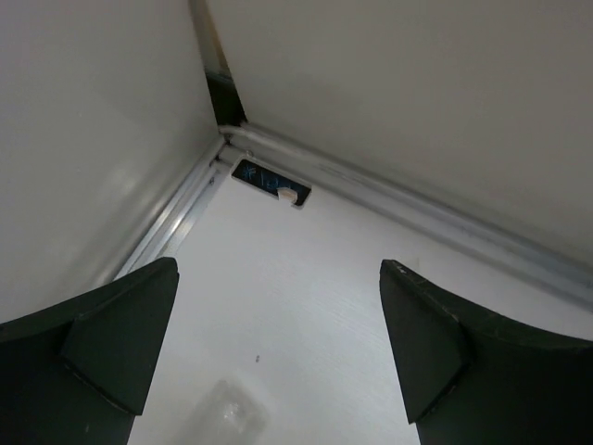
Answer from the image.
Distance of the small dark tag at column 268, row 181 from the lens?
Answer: 49.2 centimetres
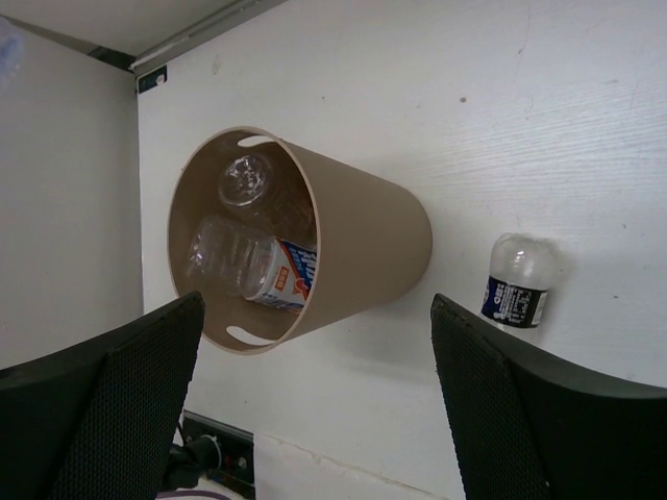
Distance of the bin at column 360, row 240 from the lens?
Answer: 34.0 centimetres
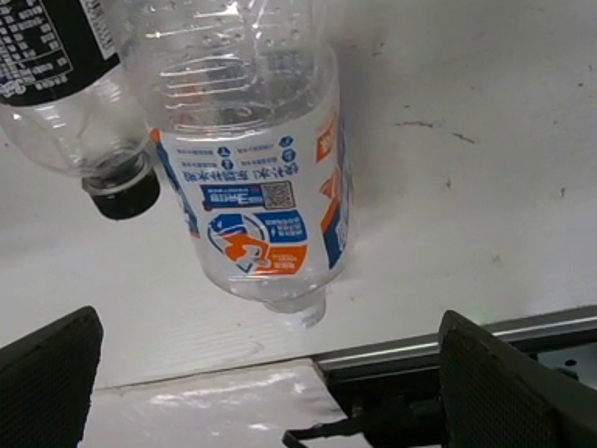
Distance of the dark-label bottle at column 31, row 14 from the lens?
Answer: 19.0 centimetres
